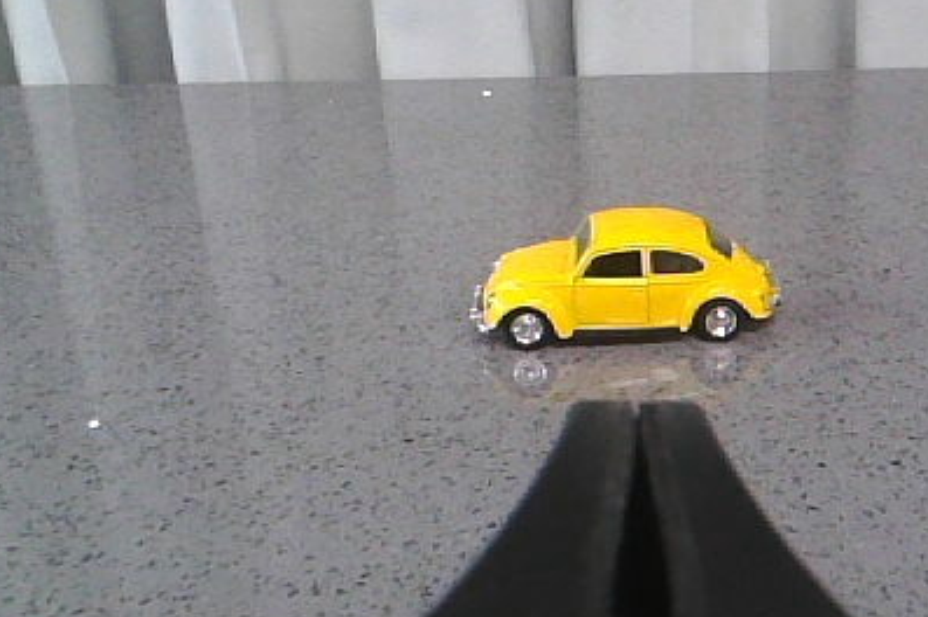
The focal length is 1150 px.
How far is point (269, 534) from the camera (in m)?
0.317
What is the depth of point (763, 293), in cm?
41.7
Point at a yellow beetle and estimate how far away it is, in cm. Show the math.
Pixel: (639, 267)
Opposite edges: (485, 283), (770, 269)
Size in the image = √((770 − 485)² + (283 − 269)²) = 285 px
Real size ≈ 10.5 cm
Distance = focal length × real size ÷ size in the image = 1150 × 10.5 ÷ 285 = 42.4 cm
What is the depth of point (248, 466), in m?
0.347
